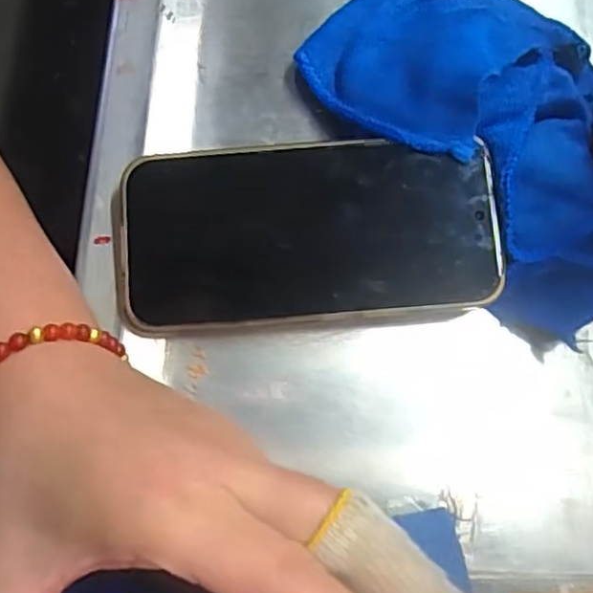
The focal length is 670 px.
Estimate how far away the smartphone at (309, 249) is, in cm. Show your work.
Opposite edges: (112, 252), (500, 222)
Physical size across the line of sight ≈ 16.6 cm
Size in the image = √((500 − 112)² + (252 − 222)²) = 389 px
Depth = focal length × physical size ÷ size in the image = 670 × 16.6 ÷ 389 = 28.6 cm
